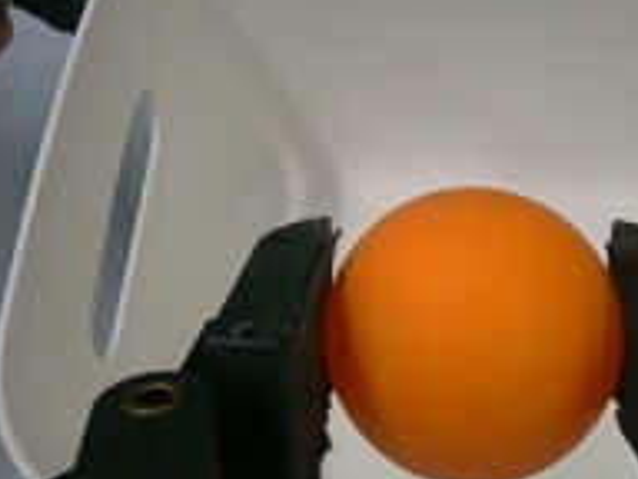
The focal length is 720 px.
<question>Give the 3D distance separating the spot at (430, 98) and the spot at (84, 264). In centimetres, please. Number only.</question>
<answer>16.5</answer>
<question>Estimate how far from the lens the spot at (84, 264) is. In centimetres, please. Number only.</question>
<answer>17.6</answer>
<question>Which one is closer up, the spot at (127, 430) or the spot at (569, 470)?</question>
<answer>spot at (127, 430)</answer>
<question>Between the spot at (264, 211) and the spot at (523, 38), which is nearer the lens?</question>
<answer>spot at (523, 38)</answer>
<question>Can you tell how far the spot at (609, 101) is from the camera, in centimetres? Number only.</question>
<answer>28.1</answer>
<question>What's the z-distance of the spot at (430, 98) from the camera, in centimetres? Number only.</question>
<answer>29.1</answer>
